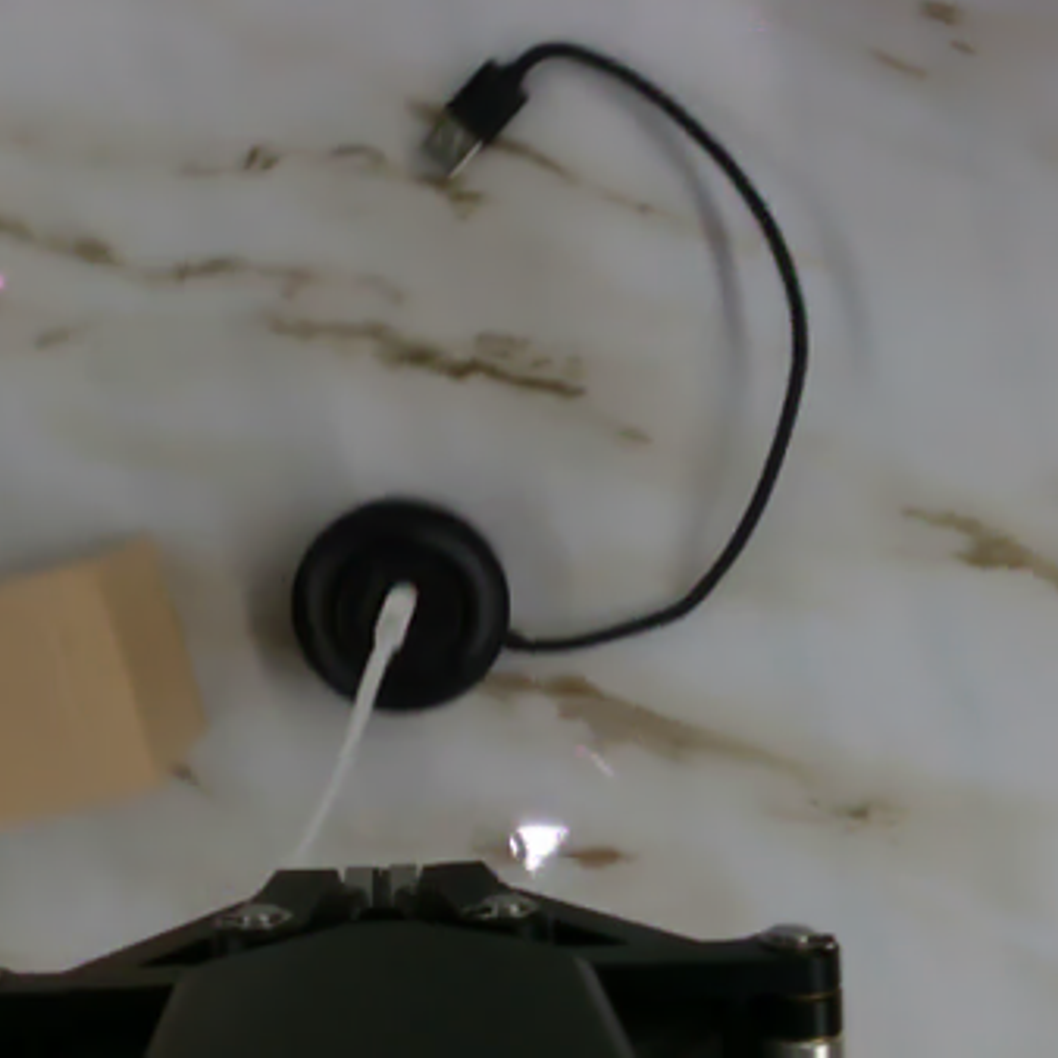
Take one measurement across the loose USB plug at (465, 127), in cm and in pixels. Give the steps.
Actual size ≈ 3.1 cm
Edge pixels: (435, 163), (512, 72)
Size in the image = √((512 − 435)² + (163 − 72)²) = 119 px
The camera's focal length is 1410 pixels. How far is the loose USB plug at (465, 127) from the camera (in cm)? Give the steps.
Distance = focal length × actual size ÷ size in the image = 1410 × 3.1 ÷ 119 = 36.7 cm
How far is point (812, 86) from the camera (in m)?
0.376
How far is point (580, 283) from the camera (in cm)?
38.5
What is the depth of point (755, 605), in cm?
39.2
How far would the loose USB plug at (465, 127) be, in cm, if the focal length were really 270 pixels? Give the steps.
Distance = focal length × actual size ÷ size in the image = 270 × 3.1 ÷ 119 = 7.0 cm
